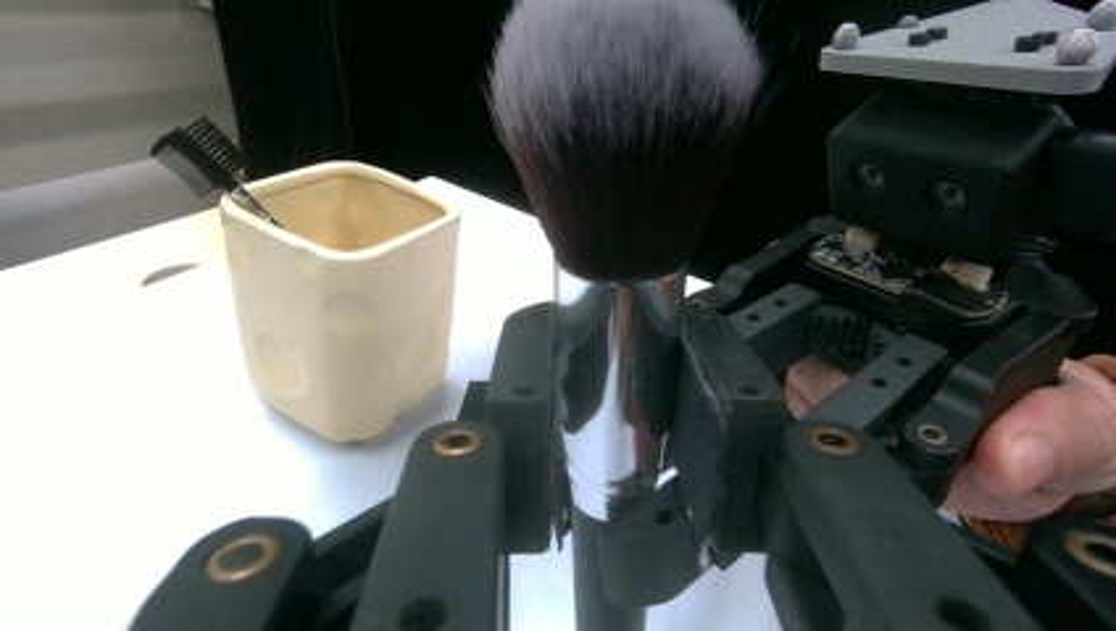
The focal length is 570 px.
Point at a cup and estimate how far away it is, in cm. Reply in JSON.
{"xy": [343, 277], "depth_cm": 22.0}
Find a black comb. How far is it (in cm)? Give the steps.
Location: (196, 151)
Opposite edges: (172, 131), (273, 215)
Size in the image = sqrt((273 - 172)^2 + (215 - 131)^2) = 131 px
Real size: about 5.3 cm
Distance = focal length * real size / size in the image = 570 * 5.3 / 131 = 23.1 cm
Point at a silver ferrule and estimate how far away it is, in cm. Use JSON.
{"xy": [617, 322], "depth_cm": 8.3}
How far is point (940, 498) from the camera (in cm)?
11.6
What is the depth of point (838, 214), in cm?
16.2
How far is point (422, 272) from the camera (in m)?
0.252
